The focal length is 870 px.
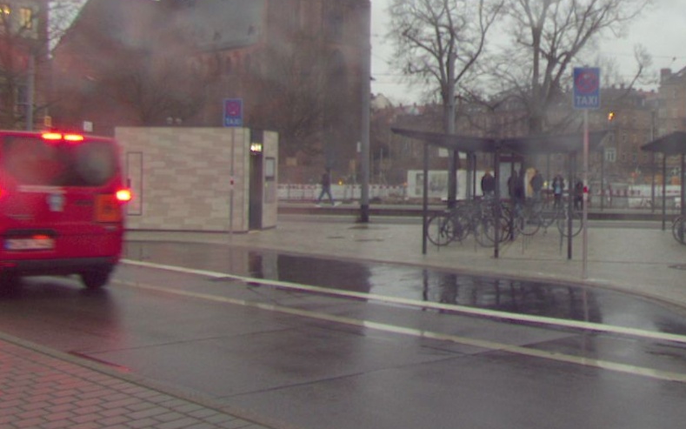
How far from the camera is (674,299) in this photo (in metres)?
10.6

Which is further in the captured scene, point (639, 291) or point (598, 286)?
point (598, 286)

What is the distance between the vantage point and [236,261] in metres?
23.9

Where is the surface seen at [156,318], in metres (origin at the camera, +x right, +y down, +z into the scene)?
(-4.81, 2.63, 24.33)

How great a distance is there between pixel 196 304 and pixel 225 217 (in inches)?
92.8

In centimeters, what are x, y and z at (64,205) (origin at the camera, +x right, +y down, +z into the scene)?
(-317, -12, 1071)

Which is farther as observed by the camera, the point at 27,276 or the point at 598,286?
the point at 598,286

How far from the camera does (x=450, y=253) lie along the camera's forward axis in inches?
729

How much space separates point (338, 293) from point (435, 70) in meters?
55.6

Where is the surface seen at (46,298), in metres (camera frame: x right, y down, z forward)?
(-3.34, 0.91, 10.71)

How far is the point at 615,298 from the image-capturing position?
436 inches

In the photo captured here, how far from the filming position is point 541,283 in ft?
42.8

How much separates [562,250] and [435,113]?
45.1 meters

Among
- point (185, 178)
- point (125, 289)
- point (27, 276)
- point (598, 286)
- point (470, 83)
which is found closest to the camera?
point (27, 276)

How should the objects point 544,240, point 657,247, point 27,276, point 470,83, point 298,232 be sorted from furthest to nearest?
point 470,83, point 298,232, point 544,240, point 657,247, point 27,276

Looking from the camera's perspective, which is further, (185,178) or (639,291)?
(185,178)

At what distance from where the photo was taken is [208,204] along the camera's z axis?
24.2 m

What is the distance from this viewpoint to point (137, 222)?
37.3 feet

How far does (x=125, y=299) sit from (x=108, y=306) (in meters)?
0.21

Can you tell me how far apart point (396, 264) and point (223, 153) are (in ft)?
31.4

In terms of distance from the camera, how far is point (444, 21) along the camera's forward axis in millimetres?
62615

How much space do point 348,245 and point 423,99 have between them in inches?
1642

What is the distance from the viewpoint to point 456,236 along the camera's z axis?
781 inches
